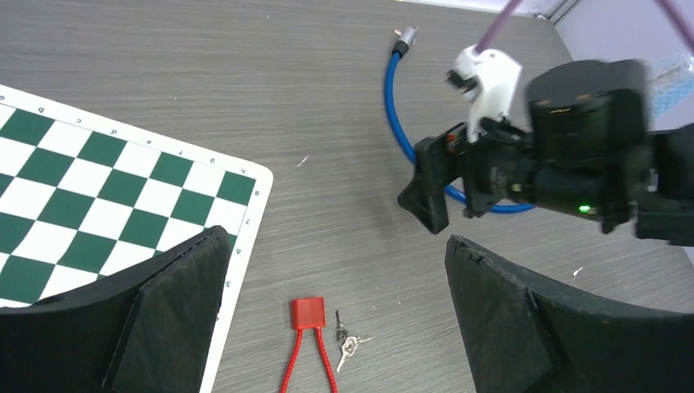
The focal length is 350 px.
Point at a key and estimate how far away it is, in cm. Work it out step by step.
Pixel: (350, 344)
Opposite edges: (338, 371), (353, 337)
Apparent span = sqrt((353 - 338)^2 + (371 - 337)^2) = 37 px
Actual span ≈ 3.8 cm
Depth = focal length * actual span / apparent span = 350 * 3.8 / 37 = 35.9 cm
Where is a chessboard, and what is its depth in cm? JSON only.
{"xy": [114, 190], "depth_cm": 37.2}
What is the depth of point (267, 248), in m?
0.40
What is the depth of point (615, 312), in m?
0.06
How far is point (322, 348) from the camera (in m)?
0.37
